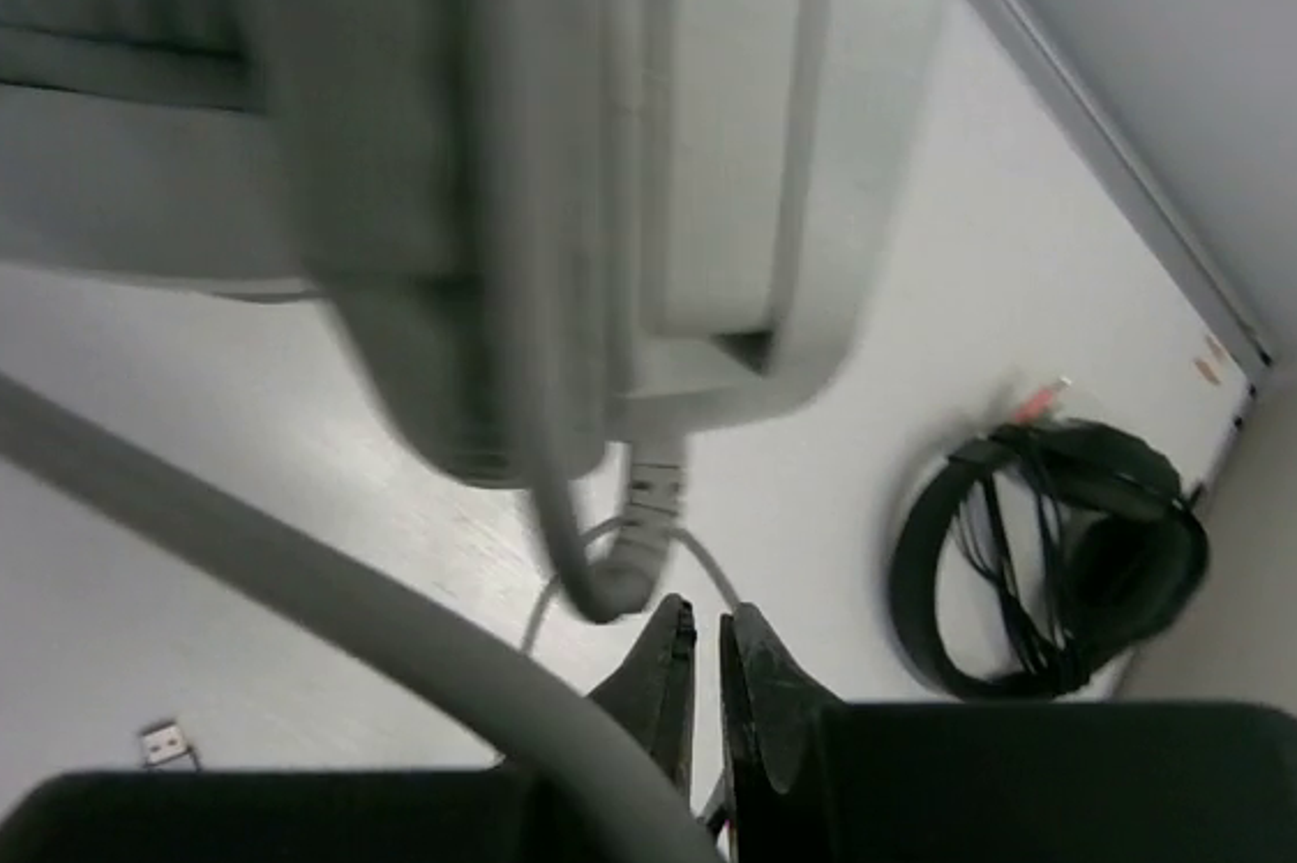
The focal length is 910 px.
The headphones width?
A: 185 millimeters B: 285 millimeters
A
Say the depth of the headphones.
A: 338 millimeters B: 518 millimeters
B
